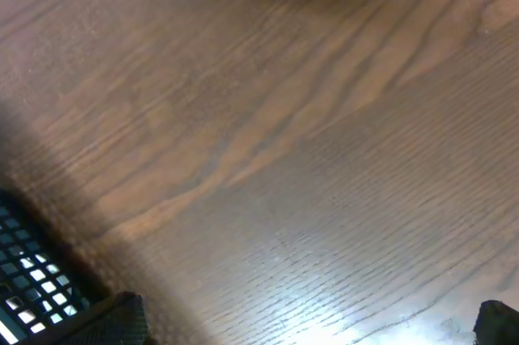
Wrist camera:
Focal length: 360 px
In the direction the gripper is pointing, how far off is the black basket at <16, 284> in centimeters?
12.6 centimetres

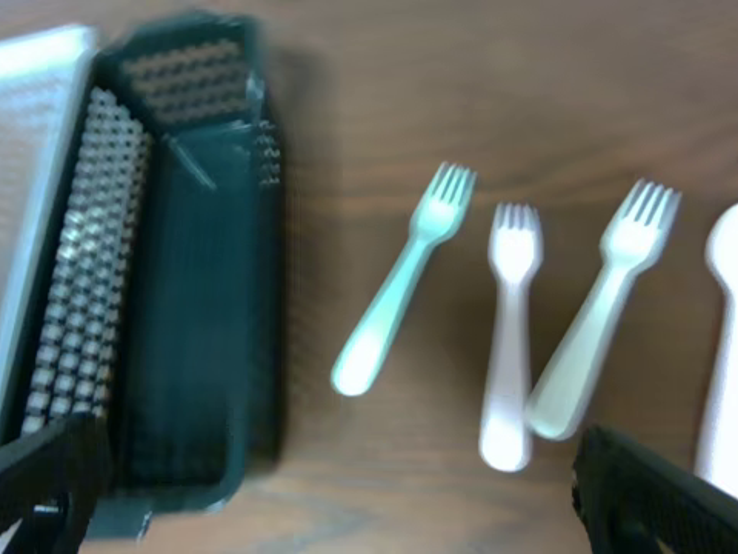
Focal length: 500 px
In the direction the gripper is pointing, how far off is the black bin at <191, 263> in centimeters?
24.5 centimetres

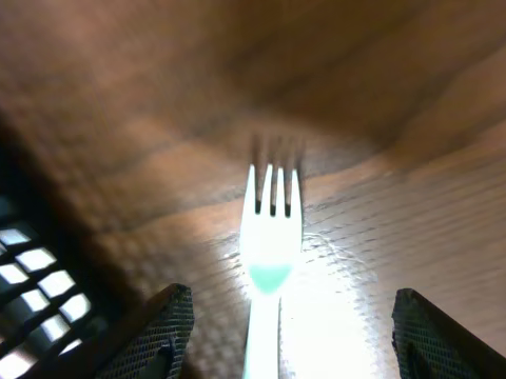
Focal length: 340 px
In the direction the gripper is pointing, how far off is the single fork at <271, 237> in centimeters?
5.2 centimetres

